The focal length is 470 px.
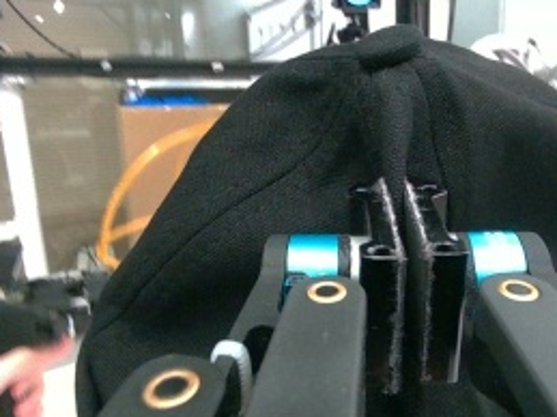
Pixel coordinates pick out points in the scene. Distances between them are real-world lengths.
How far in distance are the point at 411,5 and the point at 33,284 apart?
1.324m

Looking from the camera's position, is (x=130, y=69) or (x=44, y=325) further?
(x=130, y=69)

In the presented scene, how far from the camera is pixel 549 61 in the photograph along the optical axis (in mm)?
3180

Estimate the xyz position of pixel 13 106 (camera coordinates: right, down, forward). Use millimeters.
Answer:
(-1002, -394, 1934)

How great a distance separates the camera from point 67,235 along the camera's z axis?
250.7 cm

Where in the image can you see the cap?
[512,145]

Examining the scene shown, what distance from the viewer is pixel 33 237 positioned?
206.4 cm

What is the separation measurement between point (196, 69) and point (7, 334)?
880mm

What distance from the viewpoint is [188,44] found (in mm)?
2488

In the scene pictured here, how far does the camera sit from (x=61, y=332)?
37.0 cm

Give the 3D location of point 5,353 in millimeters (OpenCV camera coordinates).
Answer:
(-196, 106, 372)

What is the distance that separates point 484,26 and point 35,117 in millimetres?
3333

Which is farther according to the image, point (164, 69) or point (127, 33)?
point (127, 33)

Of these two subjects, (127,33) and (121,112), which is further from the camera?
(127,33)

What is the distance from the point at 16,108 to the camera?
1939mm

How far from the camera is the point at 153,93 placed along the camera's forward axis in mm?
1956

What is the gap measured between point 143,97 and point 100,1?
2.319ft

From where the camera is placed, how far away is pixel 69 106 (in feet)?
7.867
